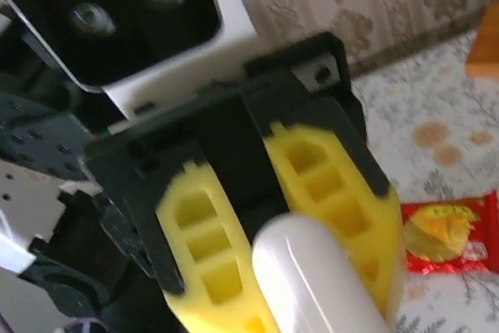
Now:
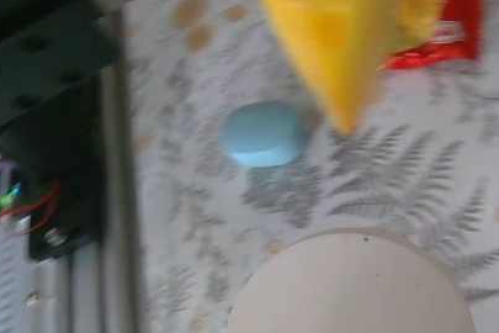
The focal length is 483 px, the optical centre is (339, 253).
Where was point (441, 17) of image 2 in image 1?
[468, 239]
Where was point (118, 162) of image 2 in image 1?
hidden
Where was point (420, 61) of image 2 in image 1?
[454, 269]
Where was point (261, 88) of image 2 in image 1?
hidden
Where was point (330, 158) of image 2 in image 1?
out of view
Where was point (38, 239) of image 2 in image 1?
out of view
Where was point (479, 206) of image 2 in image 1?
out of view
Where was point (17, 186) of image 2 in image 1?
out of view
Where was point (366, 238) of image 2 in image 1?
moved
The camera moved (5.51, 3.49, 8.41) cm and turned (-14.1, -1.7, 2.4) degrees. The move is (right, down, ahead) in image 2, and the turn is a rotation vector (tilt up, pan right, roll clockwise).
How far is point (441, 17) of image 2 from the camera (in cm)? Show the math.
In image 1: (468, 239)
Lens distortion: small
With the camera's turn undone = (468, 239) rotated by (14.1, 1.7, -2.4) degrees = (486, 110)
Disparity in y = 110 - 17 = 93 px
Pixels from centre = 110 - 253 = -143 px
Depth = (focal length · move down - pixels from centre · move ahead) / disparity = (483 · 3.49 - (-143) · 8.41) / 93 = (1685.67 - (-1202.63)) / 93 = 2888.3 / 93 = 31.1 cm
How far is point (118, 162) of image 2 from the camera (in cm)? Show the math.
In image 1: hidden, so can't triangulate
Estimated depth ≈ 39.4 cm
